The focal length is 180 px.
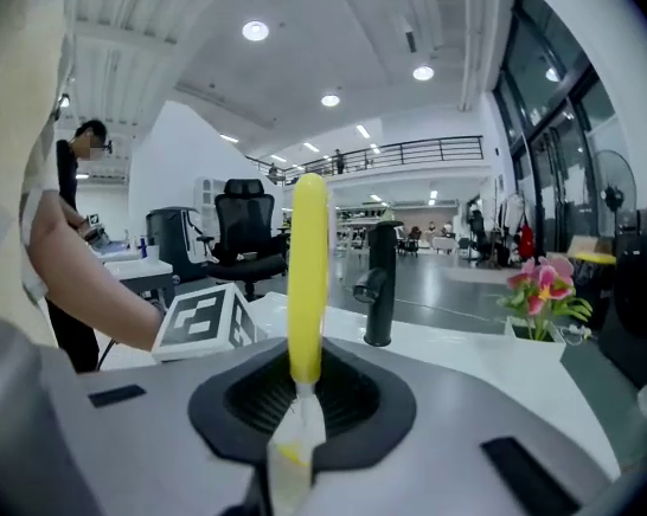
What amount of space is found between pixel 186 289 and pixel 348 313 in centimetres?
228.4

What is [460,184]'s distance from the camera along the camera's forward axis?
440.2 cm

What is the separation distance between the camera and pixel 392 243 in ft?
0.806

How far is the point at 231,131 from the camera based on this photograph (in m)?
4.461

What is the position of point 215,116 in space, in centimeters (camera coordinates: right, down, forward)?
(-320.7, -428.6, 392.2)

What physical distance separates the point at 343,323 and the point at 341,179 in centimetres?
621.4

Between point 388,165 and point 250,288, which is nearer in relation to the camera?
point 250,288

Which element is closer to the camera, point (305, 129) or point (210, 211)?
point (210, 211)

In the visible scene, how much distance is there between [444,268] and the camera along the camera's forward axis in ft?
10.007

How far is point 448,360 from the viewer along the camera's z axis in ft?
0.691

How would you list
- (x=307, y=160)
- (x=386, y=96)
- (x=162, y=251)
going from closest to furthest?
(x=162, y=251) → (x=386, y=96) → (x=307, y=160)

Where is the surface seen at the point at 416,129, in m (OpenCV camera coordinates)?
(2.906, -3.866, 4.422)

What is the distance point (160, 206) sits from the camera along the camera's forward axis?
223.7 centimetres

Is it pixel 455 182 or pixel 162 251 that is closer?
pixel 162 251

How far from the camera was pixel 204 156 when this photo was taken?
292.6cm

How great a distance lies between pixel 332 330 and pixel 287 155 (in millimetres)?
7048

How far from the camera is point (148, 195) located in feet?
6.662

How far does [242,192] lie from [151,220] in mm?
1599

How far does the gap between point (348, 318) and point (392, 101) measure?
623.4 centimetres

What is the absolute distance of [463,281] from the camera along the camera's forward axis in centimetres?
224.9

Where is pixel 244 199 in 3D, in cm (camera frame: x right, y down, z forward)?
(-68.5, -51.4, 142.5)

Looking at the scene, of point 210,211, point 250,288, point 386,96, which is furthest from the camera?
point 386,96

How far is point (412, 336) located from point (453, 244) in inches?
202.91
